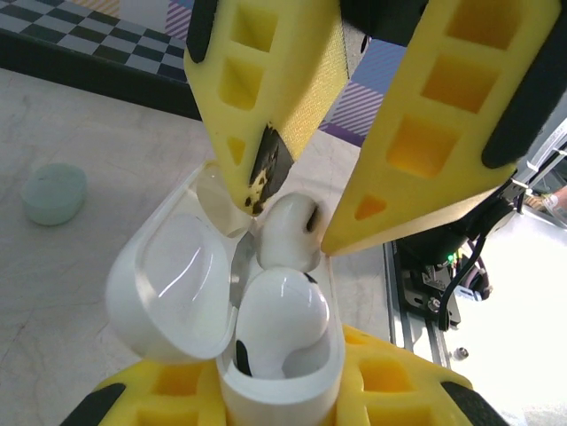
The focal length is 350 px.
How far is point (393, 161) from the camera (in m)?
0.067
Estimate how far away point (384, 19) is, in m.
0.109
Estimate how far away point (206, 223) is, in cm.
7.3
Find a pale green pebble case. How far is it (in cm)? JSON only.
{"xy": [54, 193], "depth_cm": 28.5}
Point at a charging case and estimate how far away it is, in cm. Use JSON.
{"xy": [172, 312], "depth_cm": 5.1}
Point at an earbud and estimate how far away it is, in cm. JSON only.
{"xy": [282, 319], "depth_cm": 5.4}
